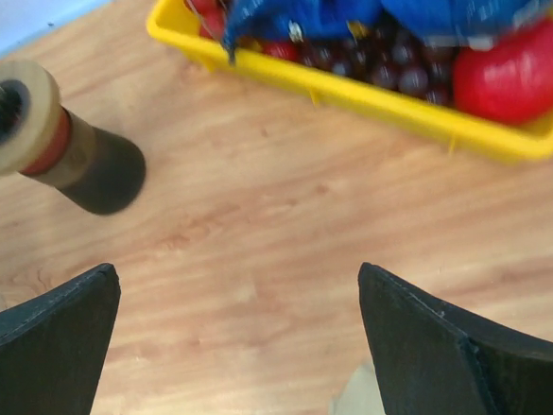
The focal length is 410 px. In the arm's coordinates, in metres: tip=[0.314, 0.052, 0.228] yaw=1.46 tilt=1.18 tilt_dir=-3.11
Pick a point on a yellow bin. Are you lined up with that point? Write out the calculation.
Yellow bin: pixel (530, 142)
Where the gripper would land if lowered vertically: (320, 311)
Offset right in the image: about 0.154 m
Offset up in the image: about 0.100 m
Image right, in the arm's axes = (cos(yaw), sin(yaw)) = (cos(1.46), sin(1.46)) = (0.111, 0.994)
Image up, in the arm's axes = (-sin(yaw), cos(yaw)) = (-0.994, 0.111)
Move = offset right * image right + offset up * image up = 0.154 * (0.111, 0.994) + 0.100 * (-0.994, 0.111) = (-0.082, 0.164) m
New position = tip + move = (0.314, 0.052) + (-0.082, 0.164) = (0.232, 0.216) m
Length of the move = sqrt((-0.082)^2 + 0.164^2) = 0.183 m
Lined up (within 0.02 m)? 0.183 >= 0.02, so no
